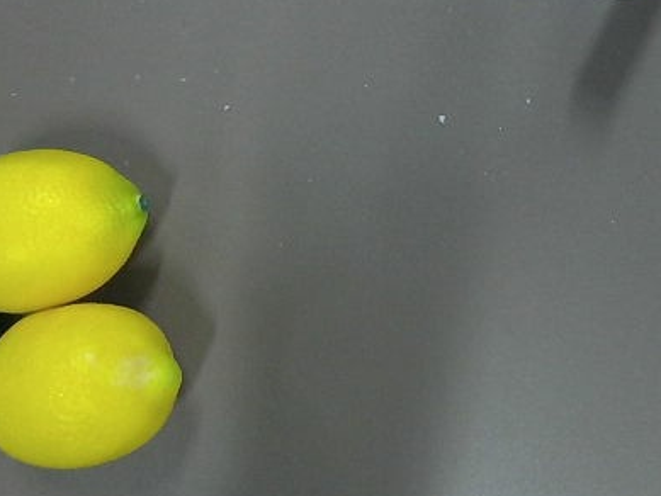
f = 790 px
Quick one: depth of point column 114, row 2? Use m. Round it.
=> ~0.37 m
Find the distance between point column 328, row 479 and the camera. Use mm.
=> ~348 mm
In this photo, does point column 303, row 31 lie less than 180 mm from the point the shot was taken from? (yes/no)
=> no
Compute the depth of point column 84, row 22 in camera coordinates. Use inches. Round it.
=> ~15 in
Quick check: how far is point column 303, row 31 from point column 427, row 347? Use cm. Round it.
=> ~15 cm
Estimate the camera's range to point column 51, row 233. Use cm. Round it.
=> ~32 cm
